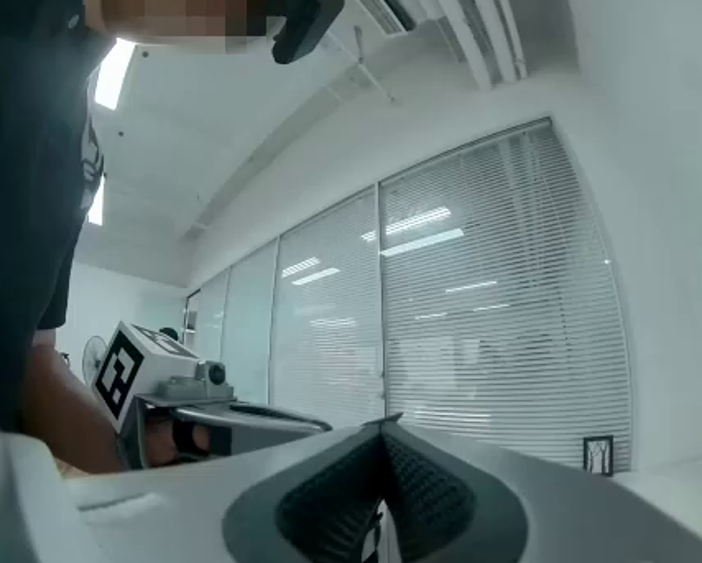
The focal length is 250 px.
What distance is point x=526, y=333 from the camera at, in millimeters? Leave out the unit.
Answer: 883
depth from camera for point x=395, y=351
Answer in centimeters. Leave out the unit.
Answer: 128.4
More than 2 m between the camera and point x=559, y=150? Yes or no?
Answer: No.
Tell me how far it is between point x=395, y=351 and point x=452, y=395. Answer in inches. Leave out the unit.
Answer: 15.1
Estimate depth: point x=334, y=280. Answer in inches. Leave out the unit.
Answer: 67.8
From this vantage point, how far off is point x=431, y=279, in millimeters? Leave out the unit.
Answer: 1252
